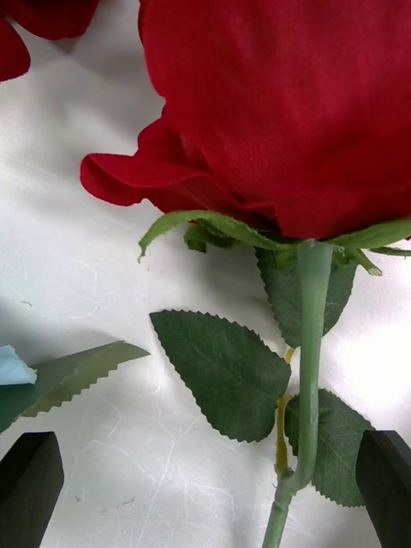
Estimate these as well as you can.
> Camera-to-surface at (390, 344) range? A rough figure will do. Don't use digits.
twelve centimetres
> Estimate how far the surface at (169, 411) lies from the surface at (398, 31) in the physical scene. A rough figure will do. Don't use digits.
twelve centimetres
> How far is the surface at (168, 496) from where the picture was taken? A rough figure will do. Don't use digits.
thirteen centimetres
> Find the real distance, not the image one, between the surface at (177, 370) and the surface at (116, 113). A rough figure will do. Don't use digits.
nine centimetres
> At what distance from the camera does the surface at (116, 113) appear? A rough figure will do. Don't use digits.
eleven centimetres
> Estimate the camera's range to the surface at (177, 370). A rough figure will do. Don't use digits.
eleven centimetres
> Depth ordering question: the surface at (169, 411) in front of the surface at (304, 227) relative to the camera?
no
